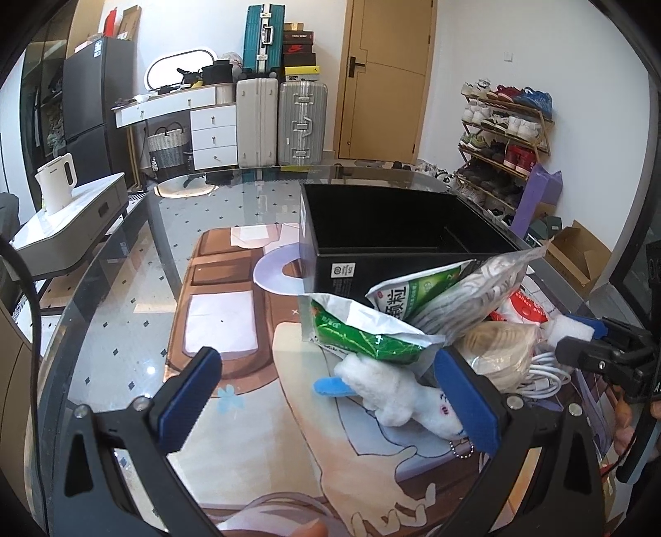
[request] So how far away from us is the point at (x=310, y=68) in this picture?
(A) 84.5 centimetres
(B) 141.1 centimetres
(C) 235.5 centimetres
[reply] B
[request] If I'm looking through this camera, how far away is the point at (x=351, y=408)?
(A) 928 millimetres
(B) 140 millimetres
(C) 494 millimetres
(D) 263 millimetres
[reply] B
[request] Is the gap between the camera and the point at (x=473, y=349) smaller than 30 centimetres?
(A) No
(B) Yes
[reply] B
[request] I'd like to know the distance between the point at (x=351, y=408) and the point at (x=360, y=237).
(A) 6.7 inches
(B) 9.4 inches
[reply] A
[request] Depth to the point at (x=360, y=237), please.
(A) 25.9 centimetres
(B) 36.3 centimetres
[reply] A
